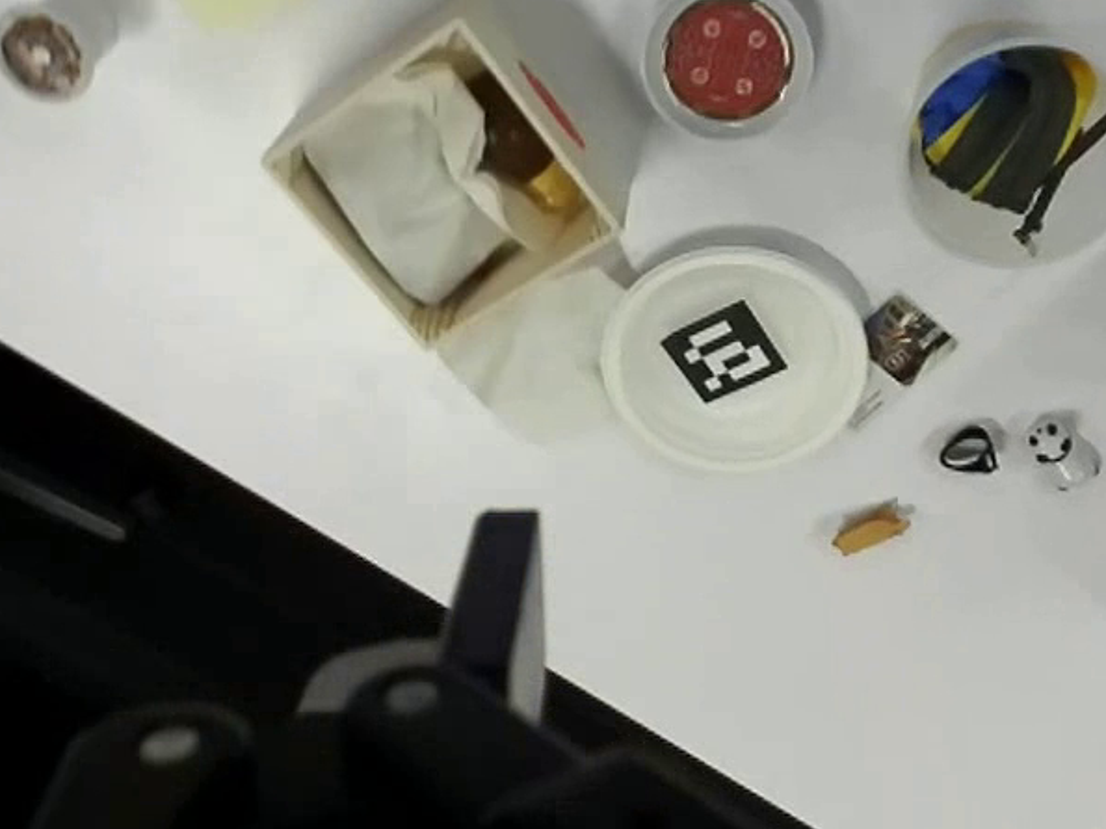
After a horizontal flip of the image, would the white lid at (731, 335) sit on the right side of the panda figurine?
yes
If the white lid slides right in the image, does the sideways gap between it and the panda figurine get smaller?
yes
